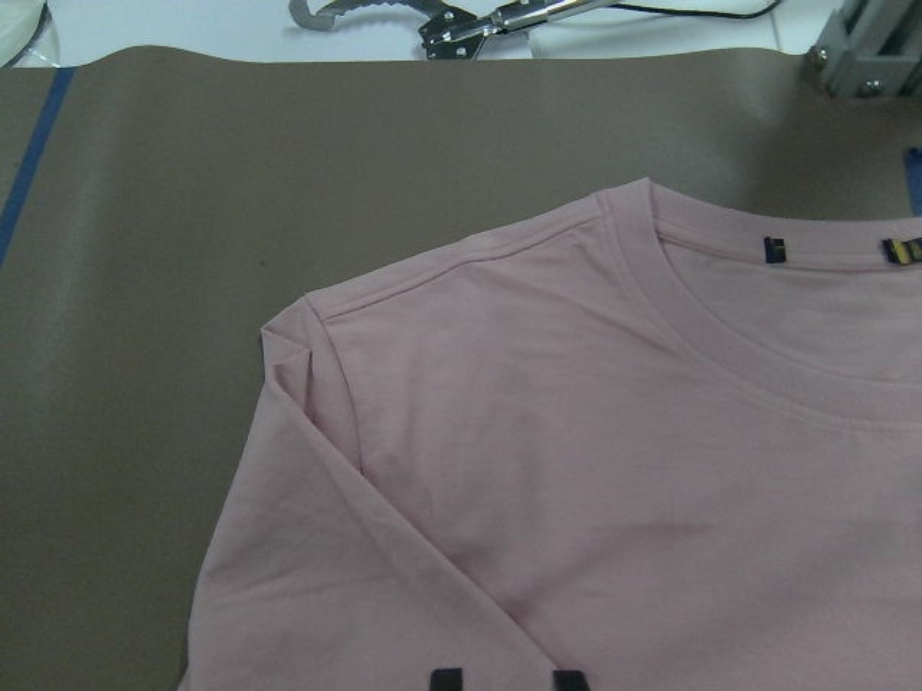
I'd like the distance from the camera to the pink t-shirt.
0.245 m.

